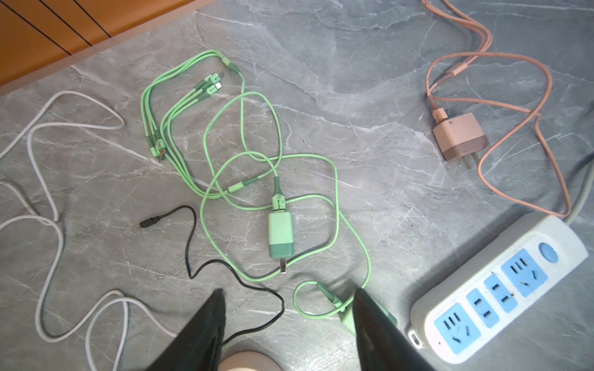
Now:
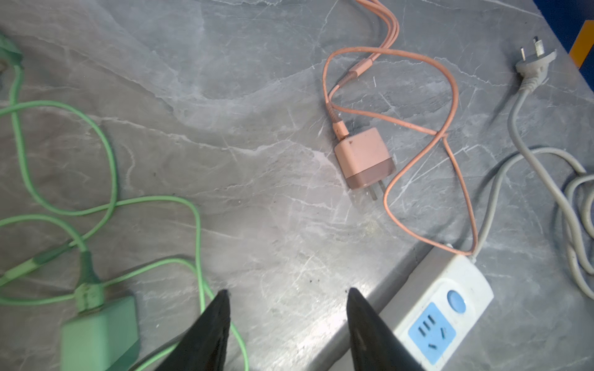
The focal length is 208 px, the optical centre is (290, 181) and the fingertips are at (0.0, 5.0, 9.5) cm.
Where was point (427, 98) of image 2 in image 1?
[518, 93]
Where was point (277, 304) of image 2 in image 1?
[385, 237]
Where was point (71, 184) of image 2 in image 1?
[255, 143]
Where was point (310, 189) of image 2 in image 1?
[412, 158]
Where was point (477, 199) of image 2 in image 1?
[571, 179]
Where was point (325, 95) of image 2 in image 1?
[427, 90]
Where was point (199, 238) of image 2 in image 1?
[337, 183]
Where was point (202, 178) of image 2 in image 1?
[333, 145]
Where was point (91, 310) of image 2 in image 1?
[280, 210]
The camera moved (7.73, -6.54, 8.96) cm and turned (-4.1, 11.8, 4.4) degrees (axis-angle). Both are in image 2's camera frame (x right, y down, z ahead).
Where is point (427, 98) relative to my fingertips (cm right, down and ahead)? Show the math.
In image 1: (518, 93)
Lens distortion: small, but non-square pixels can throw off triangulation
Depth by eye ≈ 24.1 cm
Right of the camera ≈ 15.9 cm
Down from the camera ≈ -9.1 cm
Offset = (right, down, depth) - fingertips = (15.9, -9.1, 24.1) - (0.0, 5.0, 9.5) = (15.9, -14.1, 14.6) cm
Would the fingertips close on that exact spot? no
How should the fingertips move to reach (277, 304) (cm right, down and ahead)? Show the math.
In image 1: (385, 237)
Lens distortion: small
With the camera's turn undone = (385, 237) rotated by (4.1, -11.8, -4.4) degrees = (339, 213)
Disparity in y = 213 - 304 = -91 px
Pixels from centre = 213 - 181 = 32 px
Depth = (focal length * move down - pixels from centre * move ahead) / disparity = (208 * (-6.54) - 32 * 8.96) / (-91) = (-1360.32 - 286.72) / (-91) = -1647.04 / (-91) = 18.1 cm
Right of the camera ≈ -1.2 cm
Down from the camera ≈ 10.0 cm
Offset = (right, down, depth) - fingertips = (-1.2, 10.0, 18.1) - (0.0, 5.0, 9.5) = (-1.2, 5.0, 8.6) cm
Would the fingertips close on that exact spot? no
